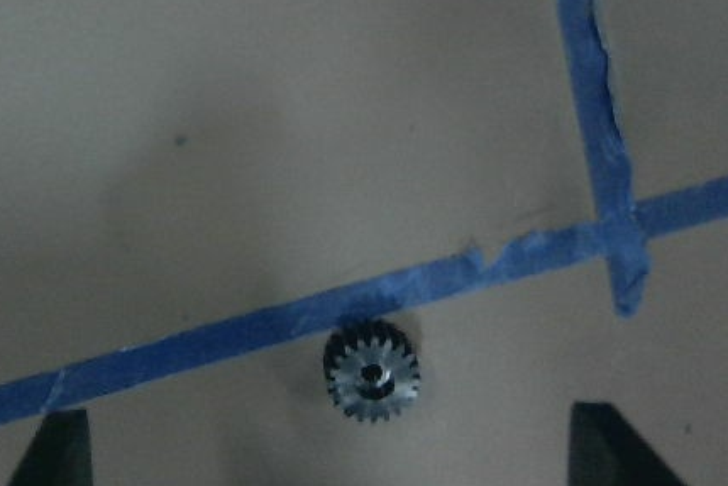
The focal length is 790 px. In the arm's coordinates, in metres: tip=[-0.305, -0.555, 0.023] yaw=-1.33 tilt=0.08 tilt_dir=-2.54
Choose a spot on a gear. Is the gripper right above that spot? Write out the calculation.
Gear: at (369, 359)
Spot straight below the gripper: (312, 357)
Gap right in the image: about 0.012 m
Gap up in the image: about 0.004 m
Image right, in the arm's axes = (cos(yaw), sin(yaw)) = (cos(-1.33), sin(-1.33)) = (0.238, -0.971)
Image up, in the arm's axes = (-sin(yaw), cos(yaw)) = (0.971, 0.238)
Move = gap right * image right + gap up * image up = 0.012 * (0.238, -0.971) + 0.004 * (0.971, 0.238) = (0.007, -0.011) m
Goal = tip + move = (-0.305, -0.555) + (0.007, -0.011) = (-0.298, -0.566) m
Length of the move = sqrt(0.007^2 + (-0.011)^2) = 0.013 m
Lined up (within 0.02 m)? 0.013 < 0.02, so yes
